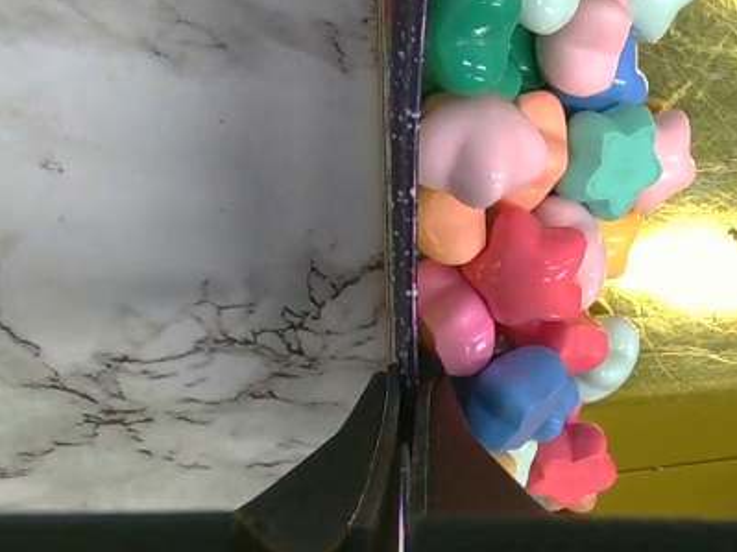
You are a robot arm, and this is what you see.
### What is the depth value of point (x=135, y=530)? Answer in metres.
0.034 m

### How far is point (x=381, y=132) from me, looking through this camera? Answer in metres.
0.166 m

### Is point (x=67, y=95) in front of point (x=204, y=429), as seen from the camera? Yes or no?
Yes

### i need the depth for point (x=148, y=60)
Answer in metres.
0.143 m

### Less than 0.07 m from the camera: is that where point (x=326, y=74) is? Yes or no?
No

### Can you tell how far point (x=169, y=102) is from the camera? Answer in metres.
0.147 m

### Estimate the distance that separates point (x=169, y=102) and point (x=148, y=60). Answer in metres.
0.009 m

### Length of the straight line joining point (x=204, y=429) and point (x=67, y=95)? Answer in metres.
0.084 m

